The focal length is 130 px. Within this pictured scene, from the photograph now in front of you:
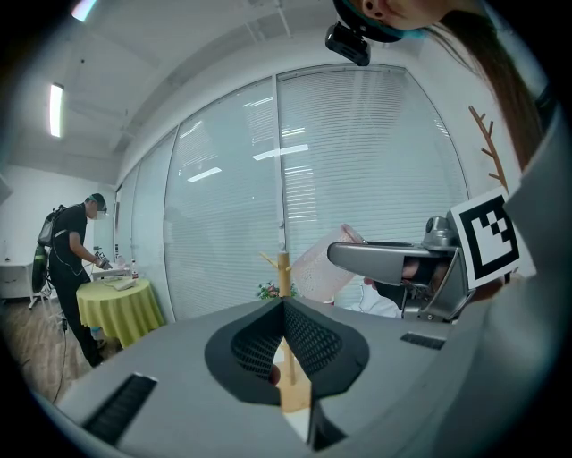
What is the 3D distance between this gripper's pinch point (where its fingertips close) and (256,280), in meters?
0.625

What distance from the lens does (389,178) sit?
0.521 m

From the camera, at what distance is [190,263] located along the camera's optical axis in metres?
0.812

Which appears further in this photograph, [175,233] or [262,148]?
[175,233]

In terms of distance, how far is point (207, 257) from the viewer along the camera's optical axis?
30.20 inches

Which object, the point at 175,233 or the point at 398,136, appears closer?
the point at 398,136

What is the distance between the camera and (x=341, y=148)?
0.581 meters

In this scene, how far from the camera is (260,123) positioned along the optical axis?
0.692 metres

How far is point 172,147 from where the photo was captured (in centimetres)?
93.6

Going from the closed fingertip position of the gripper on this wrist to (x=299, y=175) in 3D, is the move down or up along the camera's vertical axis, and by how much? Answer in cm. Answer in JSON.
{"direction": "up", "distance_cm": 31.9}

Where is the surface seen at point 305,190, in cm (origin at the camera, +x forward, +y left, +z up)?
(62.6, -9.1, 18.5)

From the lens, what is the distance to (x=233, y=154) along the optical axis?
733mm

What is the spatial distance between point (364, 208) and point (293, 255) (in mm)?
392

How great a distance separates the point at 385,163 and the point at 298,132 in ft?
1.567

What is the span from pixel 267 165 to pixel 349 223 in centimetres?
50.3

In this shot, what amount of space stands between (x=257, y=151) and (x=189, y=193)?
57.4cm

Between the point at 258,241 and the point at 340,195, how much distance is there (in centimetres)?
45.5

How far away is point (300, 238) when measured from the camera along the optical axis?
2.062 ft

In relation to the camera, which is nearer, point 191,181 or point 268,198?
point 268,198

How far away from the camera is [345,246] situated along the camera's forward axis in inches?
4.86

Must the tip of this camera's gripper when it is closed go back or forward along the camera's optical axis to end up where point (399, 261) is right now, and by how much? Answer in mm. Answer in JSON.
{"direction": "back", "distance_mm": 22}

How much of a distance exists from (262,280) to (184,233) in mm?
671

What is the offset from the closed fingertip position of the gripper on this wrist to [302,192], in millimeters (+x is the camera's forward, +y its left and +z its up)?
(520, -70, 231)

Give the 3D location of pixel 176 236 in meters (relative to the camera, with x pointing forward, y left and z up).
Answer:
(0.860, 0.835, -0.053)

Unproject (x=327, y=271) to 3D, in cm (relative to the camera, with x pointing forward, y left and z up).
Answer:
(14.7, -4.7, -4.8)
